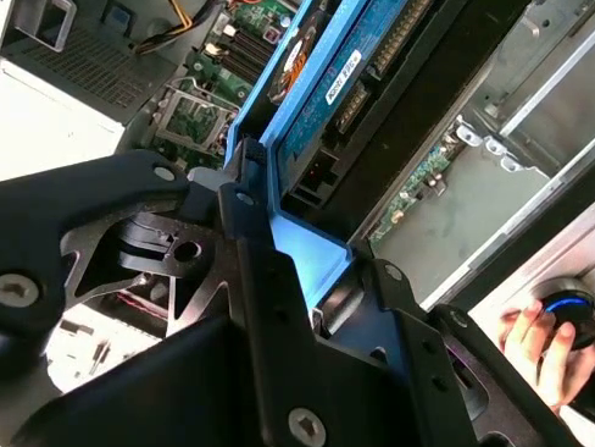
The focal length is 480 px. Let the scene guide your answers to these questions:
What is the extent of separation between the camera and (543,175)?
306 millimetres

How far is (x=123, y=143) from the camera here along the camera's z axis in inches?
12.51

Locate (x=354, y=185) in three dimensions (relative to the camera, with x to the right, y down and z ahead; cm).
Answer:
(1.6, -1.1, 14.0)

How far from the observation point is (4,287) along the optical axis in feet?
0.21

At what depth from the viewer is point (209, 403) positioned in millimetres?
68

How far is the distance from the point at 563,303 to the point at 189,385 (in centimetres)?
54.3

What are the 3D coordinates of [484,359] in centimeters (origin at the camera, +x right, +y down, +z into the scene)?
(4.2, 3.1, 11.2)

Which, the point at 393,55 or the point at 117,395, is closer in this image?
the point at 117,395

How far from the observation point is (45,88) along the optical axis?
275 millimetres

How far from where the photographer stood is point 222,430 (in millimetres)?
66

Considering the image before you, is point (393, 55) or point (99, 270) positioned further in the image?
point (393, 55)

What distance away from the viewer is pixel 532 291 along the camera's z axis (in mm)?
546

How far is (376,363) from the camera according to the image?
95 millimetres

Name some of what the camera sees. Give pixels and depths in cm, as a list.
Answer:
- blue-ringed knob [571, 309]: 51.8 cm
- disk [379, 47]: 12.7 cm

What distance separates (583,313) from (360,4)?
498 mm

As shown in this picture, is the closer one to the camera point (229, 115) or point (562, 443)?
point (562, 443)

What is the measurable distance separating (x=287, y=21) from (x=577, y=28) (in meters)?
0.23
